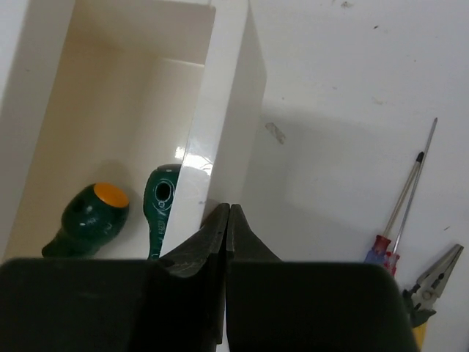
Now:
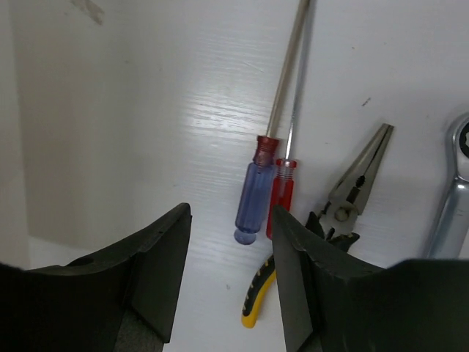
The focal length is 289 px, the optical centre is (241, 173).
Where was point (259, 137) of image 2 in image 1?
[377, 236]
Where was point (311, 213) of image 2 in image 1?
[405, 290]
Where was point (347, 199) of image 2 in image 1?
[431, 286]
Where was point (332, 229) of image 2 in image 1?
[419, 303]
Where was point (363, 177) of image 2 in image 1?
[443, 274]
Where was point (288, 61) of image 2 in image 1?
[402, 195]
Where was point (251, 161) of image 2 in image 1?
[370, 249]
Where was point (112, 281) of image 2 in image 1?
on the gripper
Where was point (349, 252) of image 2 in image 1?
[428, 321]
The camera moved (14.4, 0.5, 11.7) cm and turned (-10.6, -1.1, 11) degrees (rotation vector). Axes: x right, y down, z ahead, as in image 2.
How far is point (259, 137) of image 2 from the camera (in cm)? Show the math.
In image 1: (377, 236)
Lens distortion: small
With the camera's turn undone = (377, 236) rotated by (10.6, 1.1, -11) degrees = (386, 155)
Disparity in x = 386 − 259 = 127 px
Pixels from centre = 386 − 241 = 145 px
Depth = (focal length × move right − pixels from centre × move ahead) / disparity = (289 × 14.4 − 145 × 11.7) / 127 = (4161.6 − 1696.5) / 127 = 2465.1 / 127 = 19.4 cm
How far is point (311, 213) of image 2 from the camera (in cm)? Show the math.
In image 1: (405, 290)
Lens distortion: small
With the camera's turn undone = (405, 290) rotated by (10.6, 1.1, -11) degrees = (418, 201)
Disparity in x = 418 − 311 = 107 px
Pixels from centre = 418 − 241 = 177 px
Depth = (focal length × move right − pixels from centre × move ahead) / disparity = (289 × 14.4 − 177 × 11.7) / 107 = (4161.6 − 2070.9) / 107 = 2090.7 / 107 = 19.5 cm
